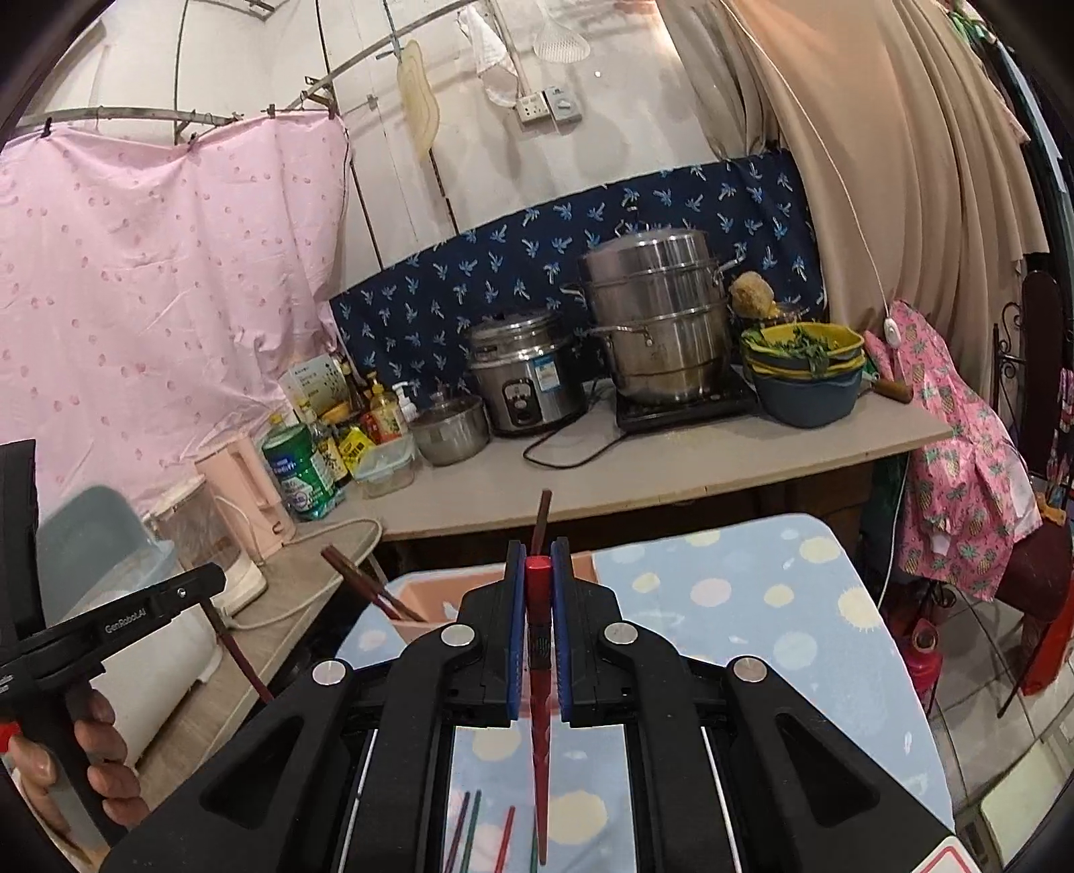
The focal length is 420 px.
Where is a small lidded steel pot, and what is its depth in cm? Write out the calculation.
Location: (450, 430)
Edges: (417, 443), (486, 420)
Span in the image = sqrt((486 - 417)^2 + (443 - 420)^2) = 73 px
True span ≈ 17.2 cm
Distance from the camera = focal length * true span / span in the image = 420 * 17.2 / 73 = 99.0 cm
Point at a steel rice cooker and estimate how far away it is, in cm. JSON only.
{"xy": [524, 375], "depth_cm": 88.8}
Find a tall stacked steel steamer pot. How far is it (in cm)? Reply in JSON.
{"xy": [658, 315], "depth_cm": 69.5}
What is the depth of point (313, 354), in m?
1.156
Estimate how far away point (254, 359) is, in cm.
91.3
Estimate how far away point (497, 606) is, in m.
0.089
